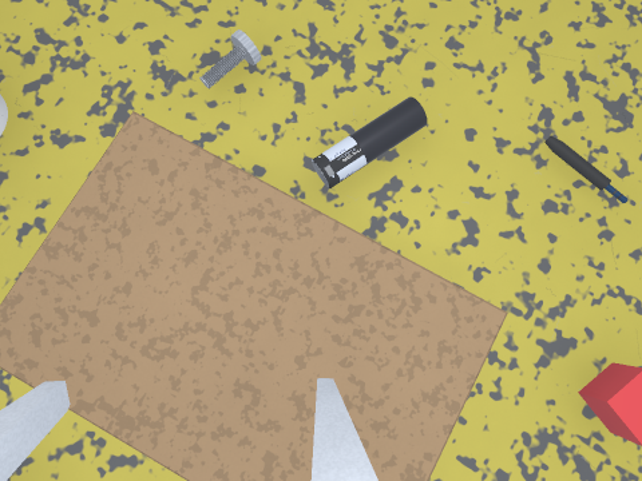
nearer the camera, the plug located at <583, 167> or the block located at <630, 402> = The block.
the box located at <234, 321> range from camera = 0.140 meters.
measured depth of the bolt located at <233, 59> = 0.242 meters.
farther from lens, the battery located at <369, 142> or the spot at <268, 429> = The battery located at <369, 142>.
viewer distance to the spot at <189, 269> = 0.144 meters.
